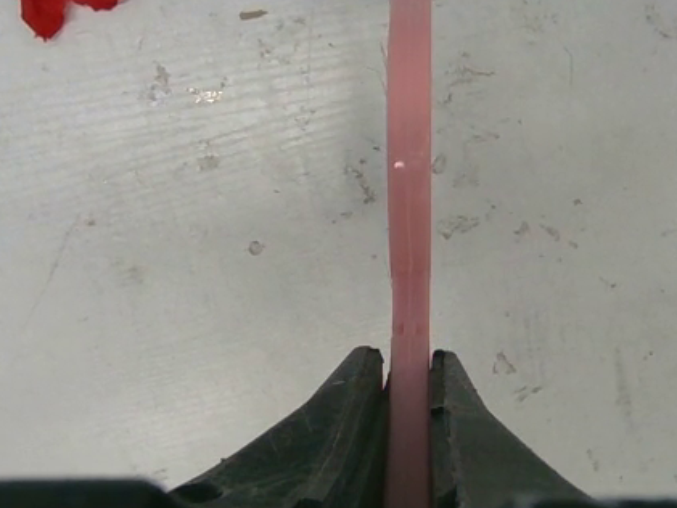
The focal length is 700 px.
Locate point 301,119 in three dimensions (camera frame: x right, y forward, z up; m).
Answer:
(-0.017, 0.346, 0.065)

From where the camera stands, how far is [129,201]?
13.72 inches

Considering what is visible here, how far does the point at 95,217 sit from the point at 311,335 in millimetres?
117

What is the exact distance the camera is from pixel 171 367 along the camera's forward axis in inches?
14.16

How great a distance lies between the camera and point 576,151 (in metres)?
0.351

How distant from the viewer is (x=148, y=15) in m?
0.338

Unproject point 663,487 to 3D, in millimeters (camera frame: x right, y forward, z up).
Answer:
(189, 378, -136)

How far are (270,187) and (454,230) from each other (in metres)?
0.094

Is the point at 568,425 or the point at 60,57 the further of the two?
the point at 568,425

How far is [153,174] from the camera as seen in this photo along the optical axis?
1.139 feet

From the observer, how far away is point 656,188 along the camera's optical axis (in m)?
0.355

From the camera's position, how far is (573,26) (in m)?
0.343

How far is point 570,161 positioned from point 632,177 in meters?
0.036

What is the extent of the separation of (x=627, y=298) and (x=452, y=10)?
6.96 inches

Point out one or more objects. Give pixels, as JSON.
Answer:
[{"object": "pink brush", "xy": [409, 179]}]

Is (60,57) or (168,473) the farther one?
(168,473)

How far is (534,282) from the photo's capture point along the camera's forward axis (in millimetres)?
360

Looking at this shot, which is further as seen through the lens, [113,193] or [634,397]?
[634,397]
